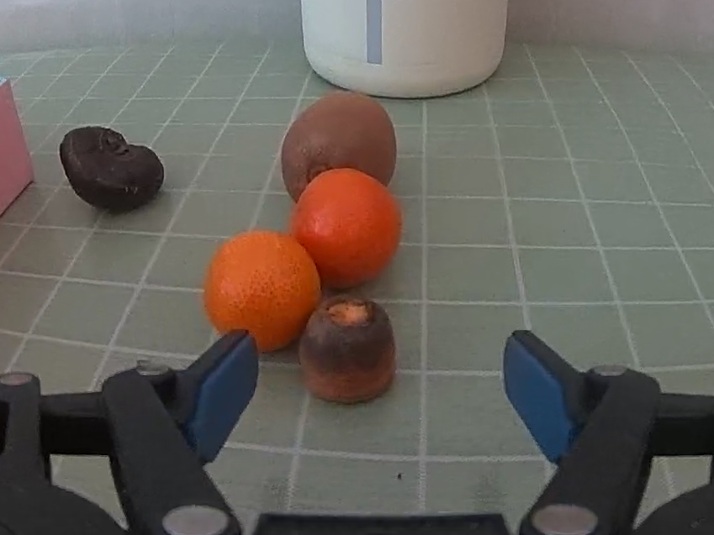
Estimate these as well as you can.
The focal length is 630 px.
**Which way sideways should the dark wrinkled fruit at (113, 175) move so that it sits halfway across the photo horizontally?**
Right.

**Given that the dark wrinkled fruit at (113, 175) won't move, must the brown fruit at (347, 346) go left or right to reach it?**
Left.

**Going by the photo, to move the brown kiwi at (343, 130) to where the dark wrinkled fruit at (113, 175) is, would you go right or left?**
Left.

**Would a robot that picked up the brown fruit at (347, 346) and carried it to the dark wrinkled fruit at (113, 175) need to move it farther from the camera or closer to the camera?**
Farther.

**For moving the brown fruit at (347, 346) to the dark wrinkled fruit at (113, 175), state the direction in the image: up or down.**
Up.

**Tell me whether the brown kiwi needs to go down or up in the image to reach the brown fruit at (347, 346).**
Down.

**Is the brown fruit at (347, 346) less broad than 1 cm?**
No.

